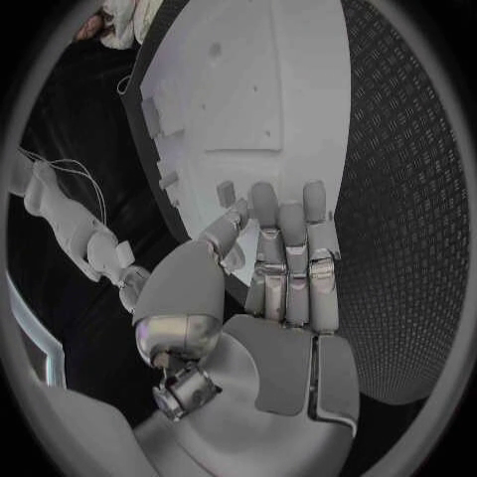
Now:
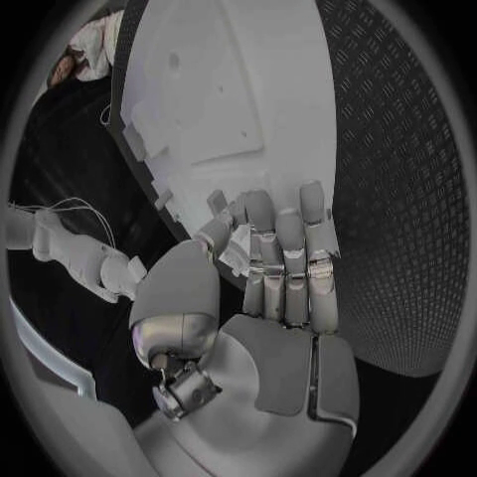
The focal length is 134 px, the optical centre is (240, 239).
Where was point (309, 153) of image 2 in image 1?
[320, 163]
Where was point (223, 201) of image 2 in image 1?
[231, 192]
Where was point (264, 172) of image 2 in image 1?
[278, 172]
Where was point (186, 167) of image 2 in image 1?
[199, 153]
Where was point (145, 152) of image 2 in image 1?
[159, 129]
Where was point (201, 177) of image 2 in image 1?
[213, 165]
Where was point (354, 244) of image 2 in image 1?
[348, 255]
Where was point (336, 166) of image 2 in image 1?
[341, 179]
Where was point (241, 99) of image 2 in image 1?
[271, 103]
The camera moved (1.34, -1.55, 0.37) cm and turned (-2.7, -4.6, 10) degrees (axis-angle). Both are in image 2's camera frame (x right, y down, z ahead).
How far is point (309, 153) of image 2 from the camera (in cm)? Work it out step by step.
In image 1: (320, 163)
Lens distortion: too large to triangulate
Depth ≈ 7.4 cm
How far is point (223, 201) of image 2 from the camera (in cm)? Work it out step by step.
In image 1: (231, 192)
Lens distortion: too large to triangulate
Depth ≈ 14.4 cm
